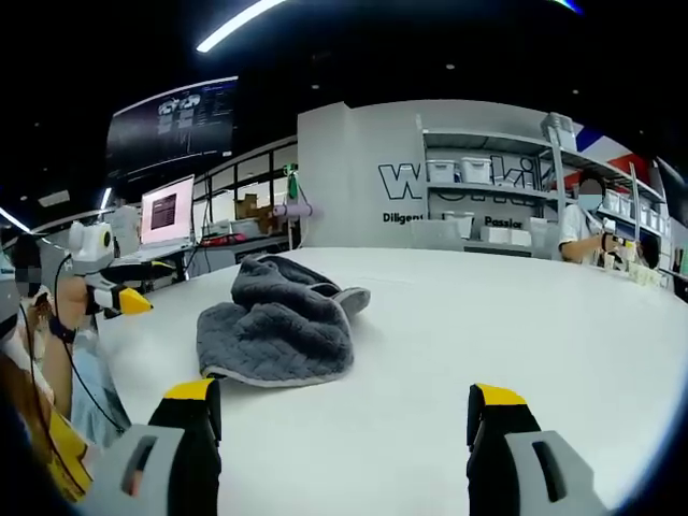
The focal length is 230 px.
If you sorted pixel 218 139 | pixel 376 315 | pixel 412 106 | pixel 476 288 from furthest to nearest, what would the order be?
pixel 412 106
pixel 218 139
pixel 476 288
pixel 376 315

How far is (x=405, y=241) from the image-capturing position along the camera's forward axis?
8.795 ft

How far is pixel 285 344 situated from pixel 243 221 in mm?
2780

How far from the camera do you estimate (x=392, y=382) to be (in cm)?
20.9

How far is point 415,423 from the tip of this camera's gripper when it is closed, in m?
0.085

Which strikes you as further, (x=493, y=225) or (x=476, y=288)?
(x=493, y=225)

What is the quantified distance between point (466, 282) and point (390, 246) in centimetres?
227.3

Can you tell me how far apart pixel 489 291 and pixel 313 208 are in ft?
8.556

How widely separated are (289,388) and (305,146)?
9.877 ft

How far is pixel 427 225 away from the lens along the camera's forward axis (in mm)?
1542

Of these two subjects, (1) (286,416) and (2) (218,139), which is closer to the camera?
(1) (286,416)

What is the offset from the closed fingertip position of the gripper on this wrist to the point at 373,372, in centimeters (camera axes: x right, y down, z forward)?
(1.9, 4.8, 9.9)

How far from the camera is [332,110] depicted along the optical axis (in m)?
2.321

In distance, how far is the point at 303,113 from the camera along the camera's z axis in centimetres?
244.9

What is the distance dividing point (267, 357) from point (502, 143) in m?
2.668

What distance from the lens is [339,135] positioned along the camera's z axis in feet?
7.903

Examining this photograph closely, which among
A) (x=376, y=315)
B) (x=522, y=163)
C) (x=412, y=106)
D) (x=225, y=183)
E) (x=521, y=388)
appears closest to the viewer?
(x=521, y=388)

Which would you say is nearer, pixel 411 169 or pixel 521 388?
pixel 521 388

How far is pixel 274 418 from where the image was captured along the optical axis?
16.1cm

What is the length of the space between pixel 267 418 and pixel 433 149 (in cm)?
279.3

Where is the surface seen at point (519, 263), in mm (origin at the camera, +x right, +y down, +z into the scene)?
(722, -50, 740)

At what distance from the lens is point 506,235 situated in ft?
5.823

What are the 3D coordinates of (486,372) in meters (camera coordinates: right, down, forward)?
(0.156, 0.107, 0.200)

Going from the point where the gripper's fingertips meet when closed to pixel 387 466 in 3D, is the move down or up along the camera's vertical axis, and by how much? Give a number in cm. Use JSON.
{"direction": "down", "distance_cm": 7.7}

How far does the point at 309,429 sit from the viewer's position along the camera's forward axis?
152 mm

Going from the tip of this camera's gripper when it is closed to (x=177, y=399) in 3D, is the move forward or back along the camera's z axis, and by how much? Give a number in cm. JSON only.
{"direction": "back", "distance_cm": 6.0}

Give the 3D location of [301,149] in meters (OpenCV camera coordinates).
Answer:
(-0.578, -1.651, 2.609)
